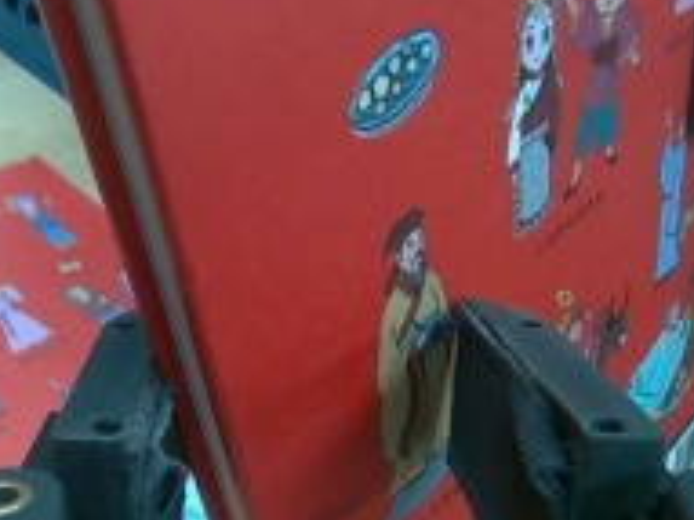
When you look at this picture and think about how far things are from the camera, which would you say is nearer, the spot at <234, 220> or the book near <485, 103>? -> The spot at <234, 220>.
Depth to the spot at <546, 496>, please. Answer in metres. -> 0.073 m.
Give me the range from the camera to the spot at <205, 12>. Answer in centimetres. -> 6.4 cm.
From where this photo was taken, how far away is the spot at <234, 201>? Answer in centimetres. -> 7.0 cm.
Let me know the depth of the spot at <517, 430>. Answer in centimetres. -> 8.1 cm.
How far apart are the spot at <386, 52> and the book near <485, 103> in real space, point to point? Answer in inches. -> 0.8 in.
